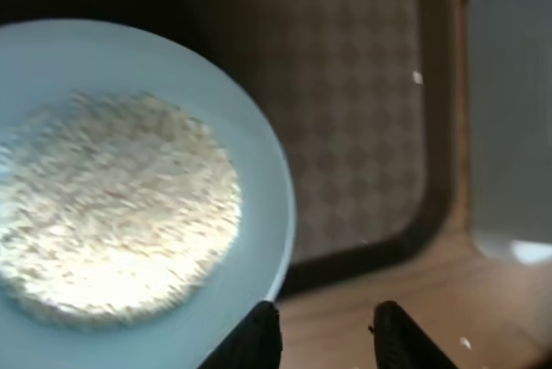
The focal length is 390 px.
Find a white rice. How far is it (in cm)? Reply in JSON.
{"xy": [110, 194], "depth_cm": 15.6}
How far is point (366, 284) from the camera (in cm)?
22.3
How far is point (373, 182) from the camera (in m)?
0.215
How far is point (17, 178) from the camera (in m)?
0.141
